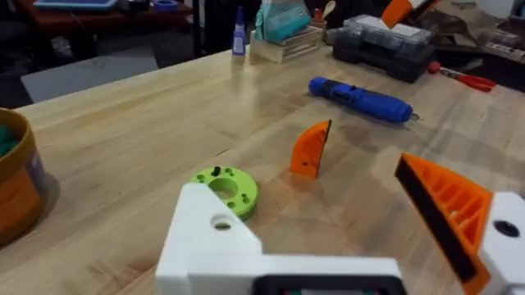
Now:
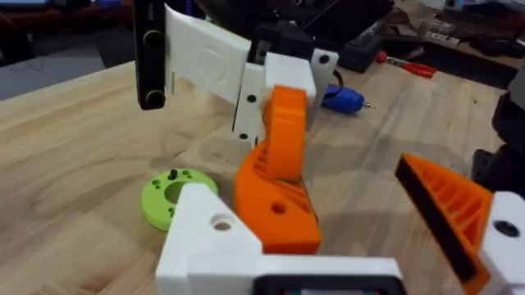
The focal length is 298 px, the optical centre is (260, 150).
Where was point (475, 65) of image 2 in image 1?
out of view
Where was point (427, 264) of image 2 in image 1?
out of view
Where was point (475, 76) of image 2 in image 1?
out of view
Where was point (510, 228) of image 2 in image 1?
on the gripper
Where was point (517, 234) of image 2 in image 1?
on the gripper
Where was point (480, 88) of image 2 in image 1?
out of view
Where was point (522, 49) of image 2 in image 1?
out of view
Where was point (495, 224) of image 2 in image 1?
on the gripper
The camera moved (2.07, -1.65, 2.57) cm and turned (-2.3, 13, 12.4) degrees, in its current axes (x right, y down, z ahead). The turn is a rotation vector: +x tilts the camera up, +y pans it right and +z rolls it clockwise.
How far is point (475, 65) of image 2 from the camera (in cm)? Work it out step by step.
In image 1: out of view, so can't triangulate
Estimated depth ≈ 93.6 cm
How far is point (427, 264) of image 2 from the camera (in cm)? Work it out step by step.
In image 1: out of view, so can't triangulate
Estimated depth ≈ 34.0 cm
